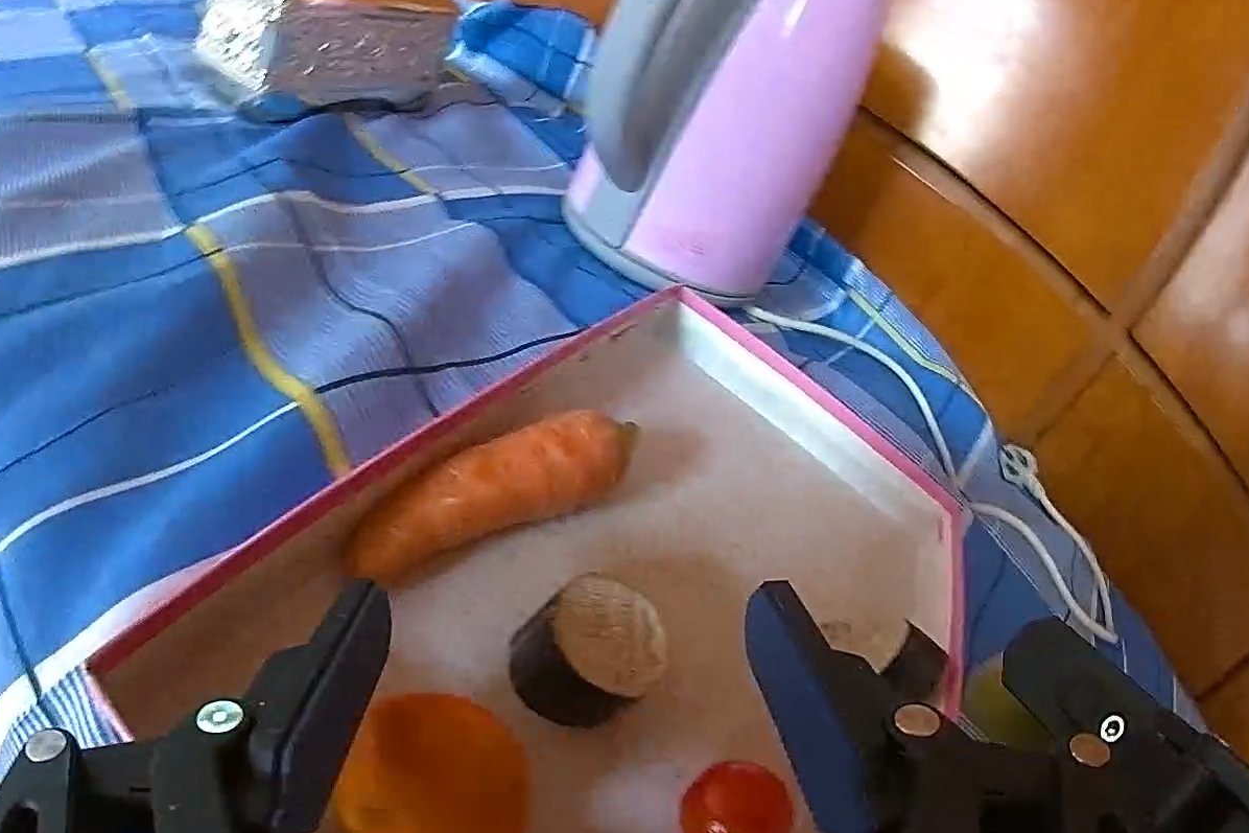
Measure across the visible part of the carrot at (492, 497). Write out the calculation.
Actual size ≈ 2.6 cm
Edges: (471, 446), (506, 531)
Size in the image = √((506 − 471)² + (531 − 446)²) = 92 px
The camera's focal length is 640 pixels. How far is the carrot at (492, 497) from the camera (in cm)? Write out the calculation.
Depth = focal length × actual size / size in the image = 640 × 2.6 / 92 = 18.1 cm
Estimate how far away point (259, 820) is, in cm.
5.8
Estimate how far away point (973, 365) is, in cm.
46.1
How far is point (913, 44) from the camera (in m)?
0.403
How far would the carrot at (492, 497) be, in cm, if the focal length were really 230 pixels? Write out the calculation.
Depth = focal length × actual size / size in the image = 230 × 2.6 / 92 = 6.5 cm
